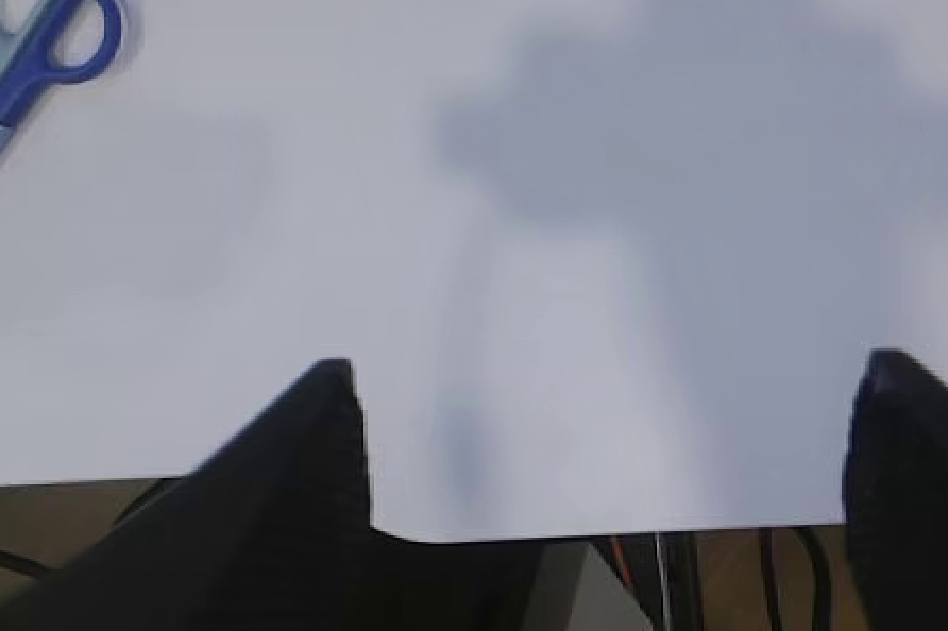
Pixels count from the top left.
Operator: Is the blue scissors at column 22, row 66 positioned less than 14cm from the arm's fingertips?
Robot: nope
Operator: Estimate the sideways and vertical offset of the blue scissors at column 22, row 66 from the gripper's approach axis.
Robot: left by 18.3cm, down by 3.9cm
